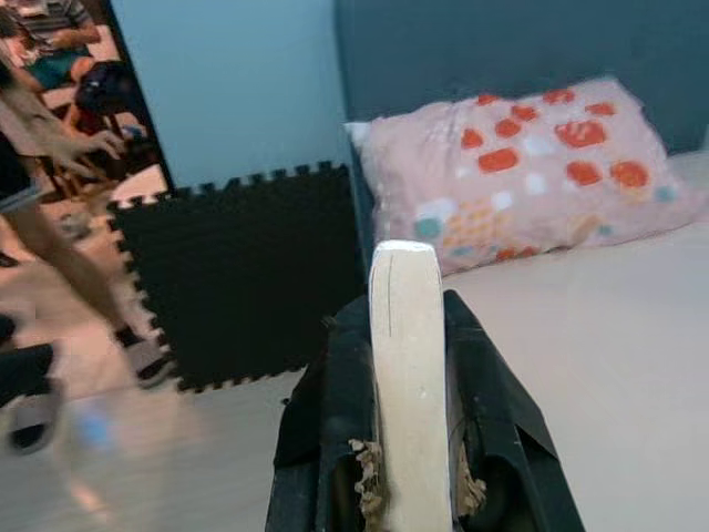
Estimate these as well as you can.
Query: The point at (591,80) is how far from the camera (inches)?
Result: Its depth is about 36.9 inches.
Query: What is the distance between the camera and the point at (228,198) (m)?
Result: 0.986 meters or so.
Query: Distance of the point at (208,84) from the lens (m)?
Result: Close to 0.905 meters.
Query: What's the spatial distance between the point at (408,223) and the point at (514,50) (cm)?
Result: Straight line: 43.8 centimeters.
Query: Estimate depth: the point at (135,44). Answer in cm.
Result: It's about 86.1 centimeters away.
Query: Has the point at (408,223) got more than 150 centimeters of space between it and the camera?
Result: No.
